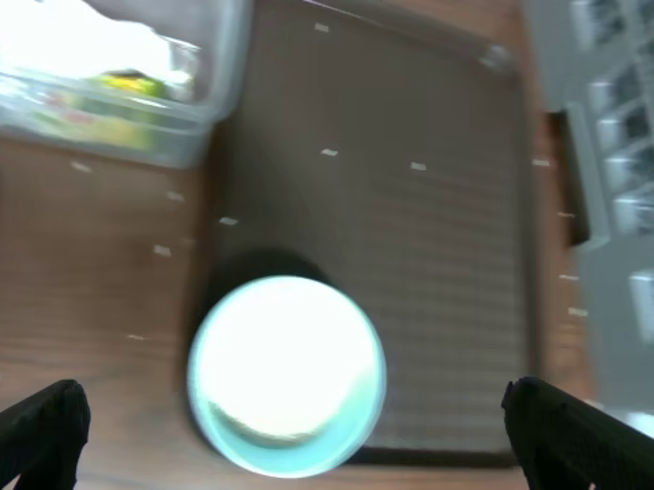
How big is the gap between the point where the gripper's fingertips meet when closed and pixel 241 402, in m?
0.214

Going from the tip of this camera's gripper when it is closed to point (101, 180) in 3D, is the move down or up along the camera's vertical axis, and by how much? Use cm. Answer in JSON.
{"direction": "up", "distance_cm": 8.0}

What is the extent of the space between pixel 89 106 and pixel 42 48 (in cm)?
6.9

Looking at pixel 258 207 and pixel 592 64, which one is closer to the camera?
pixel 258 207

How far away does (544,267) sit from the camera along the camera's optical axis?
0.433 metres

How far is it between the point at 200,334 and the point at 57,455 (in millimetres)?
224

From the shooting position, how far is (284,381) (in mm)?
303

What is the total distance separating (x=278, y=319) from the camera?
30.1 centimetres

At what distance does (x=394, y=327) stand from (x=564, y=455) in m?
0.279

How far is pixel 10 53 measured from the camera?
256mm

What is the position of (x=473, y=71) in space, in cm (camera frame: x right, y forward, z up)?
(14.9, 46.3, 17.8)

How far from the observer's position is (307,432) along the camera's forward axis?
0.981 feet

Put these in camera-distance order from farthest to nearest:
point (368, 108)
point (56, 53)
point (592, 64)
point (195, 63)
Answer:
point (592, 64) > point (368, 108) > point (195, 63) > point (56, 53)

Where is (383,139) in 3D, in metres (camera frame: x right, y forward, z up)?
(0.050, 0.399, 0.094)

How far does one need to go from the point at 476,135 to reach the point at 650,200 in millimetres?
154

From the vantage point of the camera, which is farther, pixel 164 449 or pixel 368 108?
pixel 368 108

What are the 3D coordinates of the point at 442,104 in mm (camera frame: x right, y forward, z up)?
(110, 435, 136)

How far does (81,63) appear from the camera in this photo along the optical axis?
0.927 feet

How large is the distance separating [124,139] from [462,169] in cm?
29.6

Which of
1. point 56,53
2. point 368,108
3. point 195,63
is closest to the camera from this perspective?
point 56,53

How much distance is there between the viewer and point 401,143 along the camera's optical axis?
405 mm

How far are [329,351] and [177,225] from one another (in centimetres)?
14.1

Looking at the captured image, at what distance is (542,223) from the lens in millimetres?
447

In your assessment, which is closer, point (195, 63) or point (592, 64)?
point (195, 63)

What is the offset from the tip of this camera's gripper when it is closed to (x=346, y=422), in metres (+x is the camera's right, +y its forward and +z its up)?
(0.019, 0.194, -0.082)

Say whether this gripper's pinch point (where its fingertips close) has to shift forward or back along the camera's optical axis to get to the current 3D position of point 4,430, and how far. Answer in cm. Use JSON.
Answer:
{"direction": "back", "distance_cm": 2.8}

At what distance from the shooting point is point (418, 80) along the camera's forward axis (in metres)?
0.432
